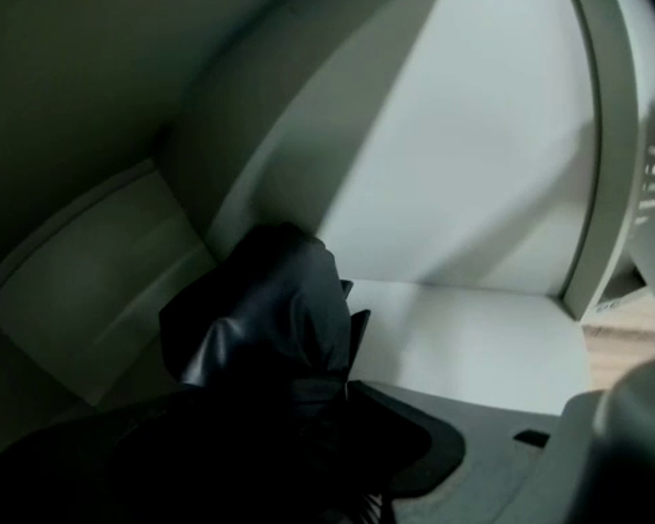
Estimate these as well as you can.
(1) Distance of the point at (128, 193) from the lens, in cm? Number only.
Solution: 19.0
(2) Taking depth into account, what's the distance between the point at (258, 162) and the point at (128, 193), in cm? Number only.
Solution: 20.4
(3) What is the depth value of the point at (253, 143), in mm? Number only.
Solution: 147
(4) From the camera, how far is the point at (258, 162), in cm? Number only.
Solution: 15.7
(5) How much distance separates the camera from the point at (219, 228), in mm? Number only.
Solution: 242
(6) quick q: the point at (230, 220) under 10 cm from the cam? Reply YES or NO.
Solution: NO
